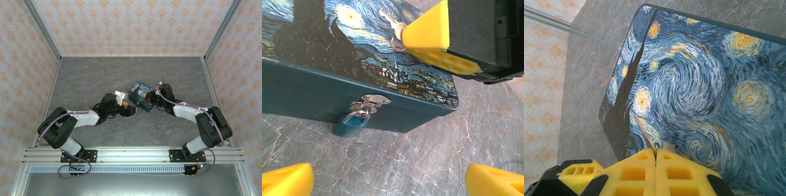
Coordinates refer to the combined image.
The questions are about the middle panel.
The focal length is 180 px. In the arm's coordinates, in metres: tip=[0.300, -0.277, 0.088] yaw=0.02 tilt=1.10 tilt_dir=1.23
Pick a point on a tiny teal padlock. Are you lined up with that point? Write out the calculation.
Tiny teal padlock: at (349, 126)
Spot straight below the gripper: (340, 186)
Gap right in the image ≈ -0.006 m (measured in the arm's xy plane; from this camera angle, the point appears right of the landing spot)
Gap up in the image ≈ 0.045 m
Image right, in the arm's axes = (cos(yaw), sin(yaw)) = (cos(0.02), sin(0.02)) = (1.000, 0.020)
Image up, in the arm's axes = (-sin(yaw), cos(yaw)) = (-0.020, 1.000)
Move = gap right * image right + gap up * image up = -0.006 * (1.000, 0.020) + 0.045 * (-0.020, 1.000) = (-0.007, 0.045) m
Goal = tip + move = (0.300, -0.277) + (-0.007, 0.045) = (0.293, -0.232) m
Length of the move = sqrt((-0.007)^2 + 0.045^2) = 0.046 m
Lined up (within 0.02 m)? 0.046 >= 0.02, so no
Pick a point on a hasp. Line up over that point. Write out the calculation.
Hasp: at (375, 100)
Spot straight below the gripper: (340, 186)
Gap right in the image ≈ -0.004 m
Gap up in the image ≈ 0.051 m
Image right, in the arm's axes = (cos(yaw), sin(yaw)) = (cos(0.02), sin(0.02)) = (1.000, 0.020)
Image up, in the arm's axes = (-sin(yaw), cos(yaw)) = (-0.020, 1.000)
Move = gap right * image right + gap up * image up = -0.004 * (1.000, 0.020) + 0.051 * (-0.020, 1.000) = (-0.005, 0.051) m
Goal = tip + move = (0.300, -0.277) + (-0.005, 0.051) = (0.295, -0.226) m
Length of the move = sqrt((-0.005)^2 + 0.051^2) = 0.051 m
Lined up before moving (within 0.02 m)? 0.051 >= 0.02, so no
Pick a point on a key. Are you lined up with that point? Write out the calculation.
Key: at (388, 18)
Spot straight below the gripper: (340, 186)
Gap right in the image ≈ 0.000 m
Gap up in the image ≈ 0.134 m
Image right, in the arm's axes = (cos(yaw), sin(yaw)) = (cos(0.02), sin(0.02)) = (1.000, 0.020)
Image up, in the arm's axes = (-sin(yaw), cos(yaw)) = (-0.020, 1.000)
Move = gap right * image right + gap up * image up = 0.000 * (1.000, 0.020) + 0.134 * (-0.020, 1.000) = (-0.003, 0.134) m
Goal = tip + move = (0.300, -0.277) + (-0.003, 0.134) = (0.297, -0.143) m
Length of the move = sqrt((-0.003)^2 + 0.134^2) = 0.134 m
Lined up (within 0.02 m)? 0.134 >= 0.02, so no
